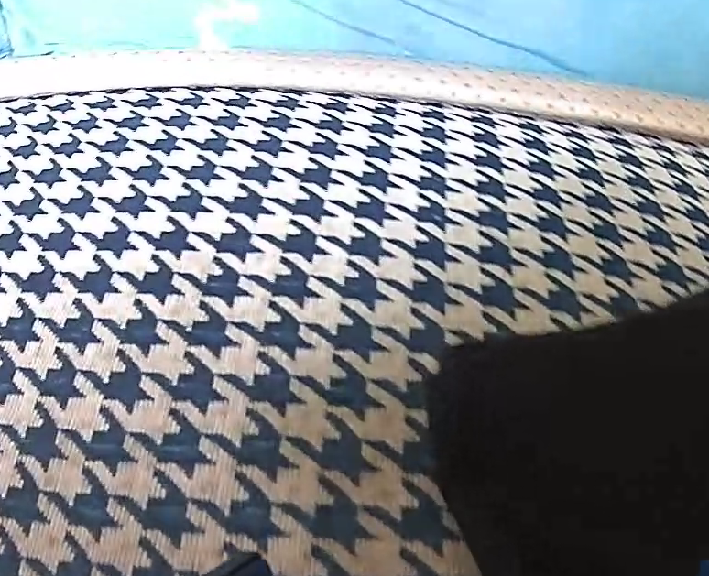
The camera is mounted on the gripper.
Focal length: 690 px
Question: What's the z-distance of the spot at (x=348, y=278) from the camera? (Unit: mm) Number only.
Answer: 248

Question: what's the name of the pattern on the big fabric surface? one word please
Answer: houndstooth

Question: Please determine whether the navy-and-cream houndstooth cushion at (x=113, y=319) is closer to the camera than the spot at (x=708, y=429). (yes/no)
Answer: no

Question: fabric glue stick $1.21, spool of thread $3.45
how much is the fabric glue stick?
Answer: the fabric glue stick is $1.21.

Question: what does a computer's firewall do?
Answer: it monitors network traffic and blocks connections that aren't allowed.

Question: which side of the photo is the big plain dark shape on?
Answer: on the right side

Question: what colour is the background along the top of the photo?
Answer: light blue or turquoise

